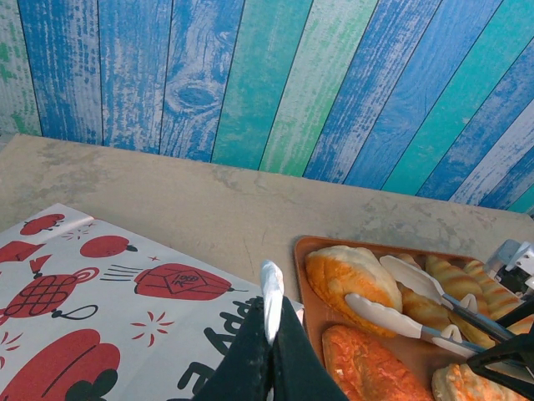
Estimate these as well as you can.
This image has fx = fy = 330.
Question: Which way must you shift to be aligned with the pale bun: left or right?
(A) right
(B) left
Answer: A

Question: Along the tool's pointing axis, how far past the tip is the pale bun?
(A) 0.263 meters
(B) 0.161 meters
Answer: A

